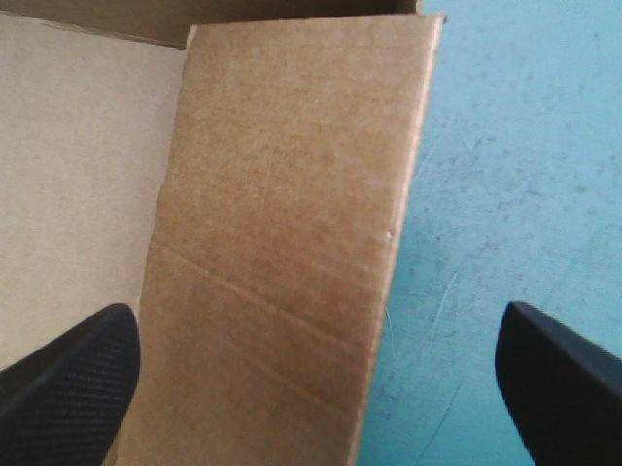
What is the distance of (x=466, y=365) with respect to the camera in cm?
22.5

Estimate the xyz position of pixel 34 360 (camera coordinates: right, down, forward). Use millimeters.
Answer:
(-51, 28, 90)

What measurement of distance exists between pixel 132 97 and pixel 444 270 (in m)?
0.169

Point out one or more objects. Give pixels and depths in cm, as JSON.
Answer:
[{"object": "tray floor", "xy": [79, 175], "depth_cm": 23.2}]

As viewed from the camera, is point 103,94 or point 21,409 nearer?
point 21,409

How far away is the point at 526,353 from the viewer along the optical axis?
107 millimetres

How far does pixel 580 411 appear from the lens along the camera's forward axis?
3.47 inches

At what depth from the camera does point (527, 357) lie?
0.107 metres

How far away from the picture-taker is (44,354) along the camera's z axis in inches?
3.63

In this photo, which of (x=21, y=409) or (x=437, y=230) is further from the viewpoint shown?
(x=437, y=230)

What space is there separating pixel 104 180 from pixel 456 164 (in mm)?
167

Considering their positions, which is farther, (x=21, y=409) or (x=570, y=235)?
(x=570, y=235)

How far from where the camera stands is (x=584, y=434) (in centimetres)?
8.7

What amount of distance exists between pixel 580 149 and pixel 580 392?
16.3 centimetres

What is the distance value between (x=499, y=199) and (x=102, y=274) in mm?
190

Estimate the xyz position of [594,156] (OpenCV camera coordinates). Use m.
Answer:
(0.129, -0.024, 0.220)

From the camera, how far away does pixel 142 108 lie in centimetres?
23.0

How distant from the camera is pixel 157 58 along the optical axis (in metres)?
0.230
